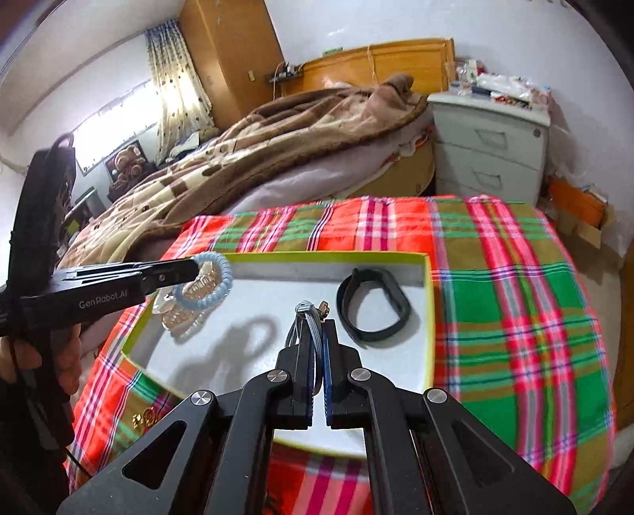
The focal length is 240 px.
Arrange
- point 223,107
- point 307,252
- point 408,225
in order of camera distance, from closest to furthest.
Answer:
1. point 307,252
2. point 408,225
3. point 223,107

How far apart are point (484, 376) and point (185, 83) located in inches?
111.42

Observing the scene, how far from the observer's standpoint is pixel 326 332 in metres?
0.10

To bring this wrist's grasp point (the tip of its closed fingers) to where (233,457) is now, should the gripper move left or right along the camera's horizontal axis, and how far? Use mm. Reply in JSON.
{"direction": "left", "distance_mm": 20}

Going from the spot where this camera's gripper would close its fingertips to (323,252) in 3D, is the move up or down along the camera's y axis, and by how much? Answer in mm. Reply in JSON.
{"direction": "up", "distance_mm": 48}

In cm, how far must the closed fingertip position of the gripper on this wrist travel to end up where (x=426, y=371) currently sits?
7.4

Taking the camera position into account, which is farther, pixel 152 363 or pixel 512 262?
pixel 152 363

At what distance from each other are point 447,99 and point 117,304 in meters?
0.85

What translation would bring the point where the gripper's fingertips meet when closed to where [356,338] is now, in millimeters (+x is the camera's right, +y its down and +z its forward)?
(29, 18, 47)

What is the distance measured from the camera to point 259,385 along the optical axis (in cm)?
7.0

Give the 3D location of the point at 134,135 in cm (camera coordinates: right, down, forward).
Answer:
(-181.0, -130.6, 167.8)

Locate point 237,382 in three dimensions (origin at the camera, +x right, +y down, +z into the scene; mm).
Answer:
(-63, 95, 175)

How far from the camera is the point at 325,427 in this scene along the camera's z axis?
137 mm

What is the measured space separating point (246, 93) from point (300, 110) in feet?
2.77

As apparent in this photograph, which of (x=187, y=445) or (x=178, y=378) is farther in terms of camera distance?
(x=178, y=378)

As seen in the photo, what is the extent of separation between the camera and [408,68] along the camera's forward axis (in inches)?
32.52

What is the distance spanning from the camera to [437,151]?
69.6 cm

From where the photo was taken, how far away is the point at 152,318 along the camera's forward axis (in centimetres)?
23.1

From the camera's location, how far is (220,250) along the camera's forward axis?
1.037ft

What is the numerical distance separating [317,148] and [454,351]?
0.53 meters

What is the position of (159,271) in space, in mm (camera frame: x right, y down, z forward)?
(-112, 4, 150)

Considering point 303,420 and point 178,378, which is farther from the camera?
point 178,378

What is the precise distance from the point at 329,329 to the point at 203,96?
2700 mm

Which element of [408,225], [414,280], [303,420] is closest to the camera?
[303,420]

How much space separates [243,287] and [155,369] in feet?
0.45

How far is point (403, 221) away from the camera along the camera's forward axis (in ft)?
0.84

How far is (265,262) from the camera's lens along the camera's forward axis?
0.24 meters
